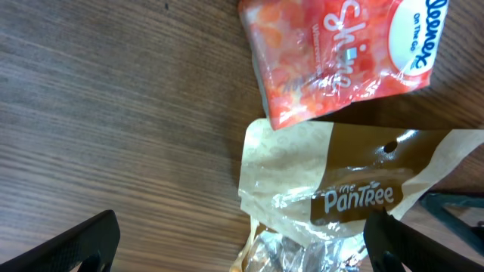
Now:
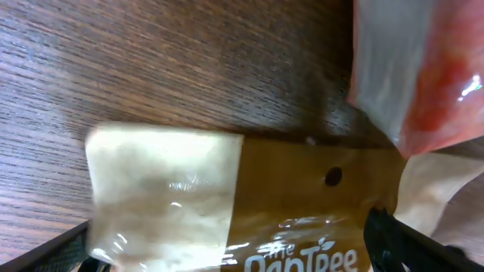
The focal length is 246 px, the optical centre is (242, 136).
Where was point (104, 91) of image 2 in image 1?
[139, 105]
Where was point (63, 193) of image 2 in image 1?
[112, 163]
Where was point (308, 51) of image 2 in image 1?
[240, 82]
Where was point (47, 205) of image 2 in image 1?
[102, 172]
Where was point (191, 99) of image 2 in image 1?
[183, 107]
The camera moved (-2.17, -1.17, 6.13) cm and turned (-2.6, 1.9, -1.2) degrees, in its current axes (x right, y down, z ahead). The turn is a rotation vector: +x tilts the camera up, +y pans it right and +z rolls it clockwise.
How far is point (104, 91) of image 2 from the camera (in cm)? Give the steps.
Match in image 1: (139, 105)
Lens distortion: small
Without the rotation = (139, 105) rotated by (2.6, -1.9, 1.2) degrees = (129, 91)
Shift in x = 129 - 104 = 25 px
Pixels from centre = 129 - 242 = -113 px
Depth = (focal length * move right - pixels from centre * move ahead) / shift = (246 * (-2.17) - (-113) * 6.13) / 25 = (-533.82 - (-692.69)) / 25 = 158.87 / 25 = 6.4 cm
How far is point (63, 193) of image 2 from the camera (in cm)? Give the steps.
Match in image 1: (112, 163)
Lens distortion: small
Without the rotation = (112, 163) rotated by (2.6, -1.9, 1.2) degrees = (101, 149)
Shift in y = 149 - 193 = -44 px
Pixels from centre = 149 - 136 = 13 px
Depth = (focal length * move down - pixels from centre * move ahead) / shift = (246 * (-1.17) - 13 * 6.13) / (-44) = (-287.82 - 79.69) / (-44) = -367.51 / (-44) = 8.4 cm
